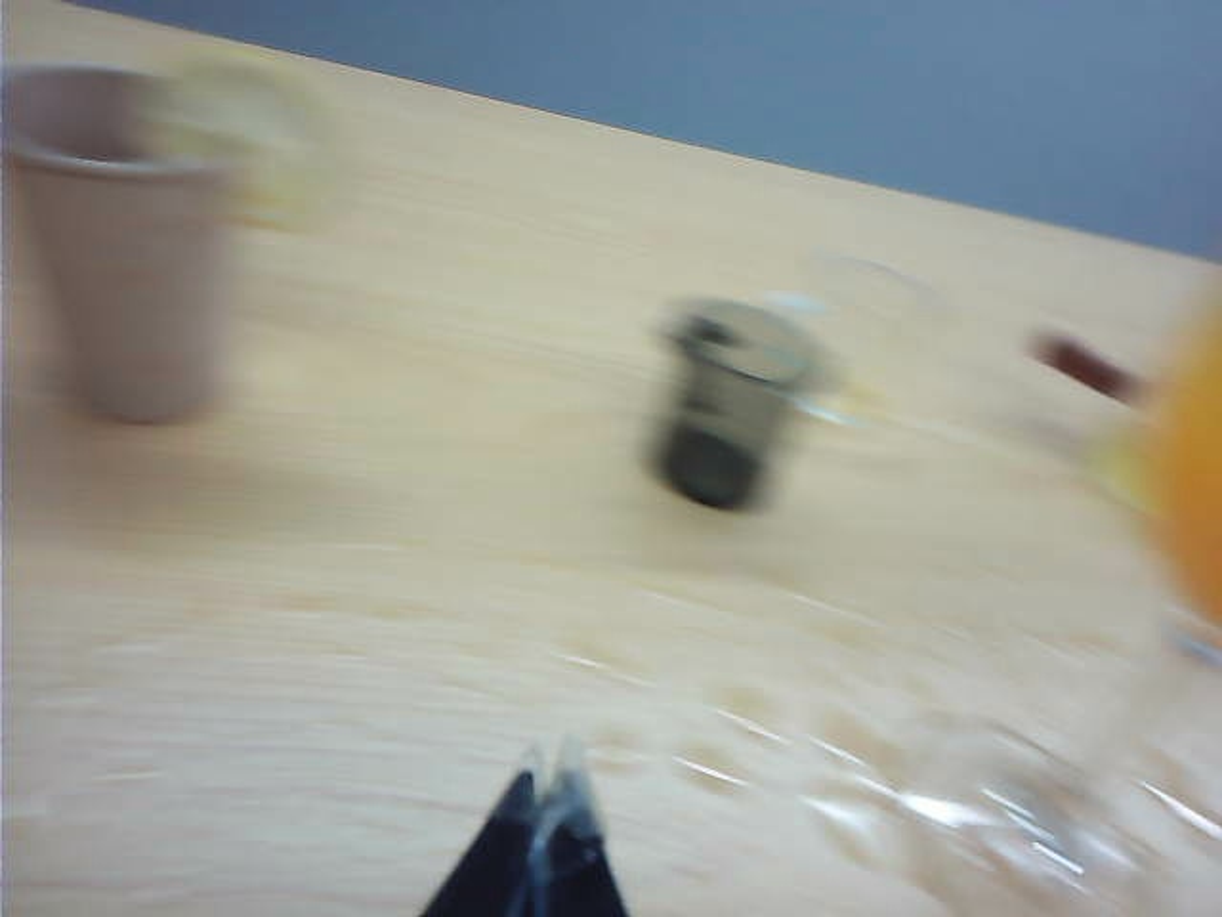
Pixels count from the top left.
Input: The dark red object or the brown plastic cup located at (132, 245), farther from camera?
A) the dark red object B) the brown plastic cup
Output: A
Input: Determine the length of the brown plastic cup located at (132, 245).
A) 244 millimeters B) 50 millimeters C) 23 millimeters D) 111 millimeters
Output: D
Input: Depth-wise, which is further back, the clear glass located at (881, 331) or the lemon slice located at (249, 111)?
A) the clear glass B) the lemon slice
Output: A
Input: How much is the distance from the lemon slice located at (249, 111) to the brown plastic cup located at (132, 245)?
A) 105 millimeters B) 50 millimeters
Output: B
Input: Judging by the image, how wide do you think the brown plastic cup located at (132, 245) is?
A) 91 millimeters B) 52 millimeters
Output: B
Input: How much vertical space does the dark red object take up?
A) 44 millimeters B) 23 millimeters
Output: A
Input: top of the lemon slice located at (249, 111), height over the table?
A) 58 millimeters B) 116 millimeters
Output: B
